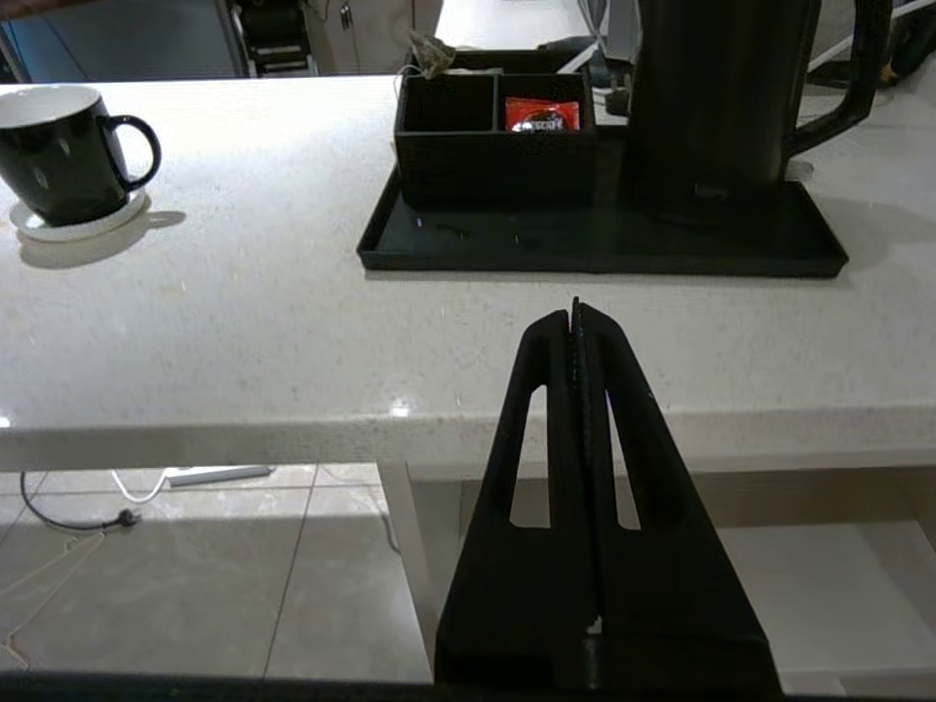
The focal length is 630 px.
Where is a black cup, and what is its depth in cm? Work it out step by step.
Location: (55, 150)
Opposite edges: (10, 189), (106, 106)
Span in pixels = √((106 − 10)² + (189 − 106)²) = 127 px
Real span ≈ 9.4 cm
Depth = focal length × real span / span in pixels = 630 × 9.4 / 127 = 46.6 cm
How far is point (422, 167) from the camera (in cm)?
50.9
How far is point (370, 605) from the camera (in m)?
1.155
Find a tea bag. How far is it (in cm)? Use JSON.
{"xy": [428, 50], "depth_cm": 53.2}
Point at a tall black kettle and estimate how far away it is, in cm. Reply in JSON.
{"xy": [722, 97], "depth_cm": 43.9}
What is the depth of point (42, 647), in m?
1.106
